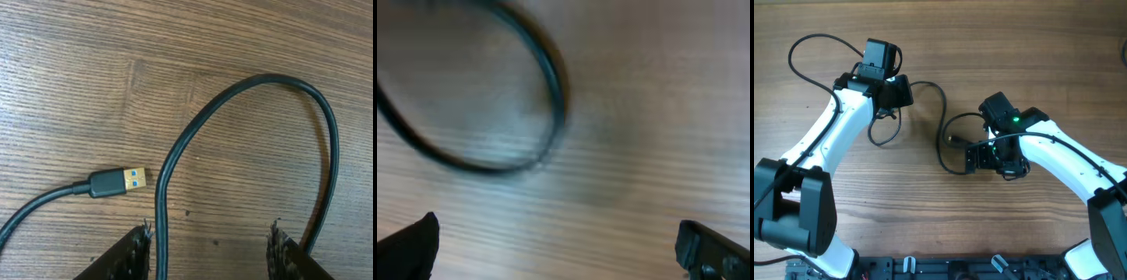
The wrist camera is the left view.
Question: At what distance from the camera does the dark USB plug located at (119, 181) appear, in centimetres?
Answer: 17.5

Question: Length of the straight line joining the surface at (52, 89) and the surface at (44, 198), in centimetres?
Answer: 6.1

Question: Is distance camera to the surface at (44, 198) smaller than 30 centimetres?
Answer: Yes.

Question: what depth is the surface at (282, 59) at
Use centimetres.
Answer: 19.4

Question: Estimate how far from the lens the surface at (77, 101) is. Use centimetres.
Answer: 17.6

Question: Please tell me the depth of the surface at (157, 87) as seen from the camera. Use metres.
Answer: 0.182

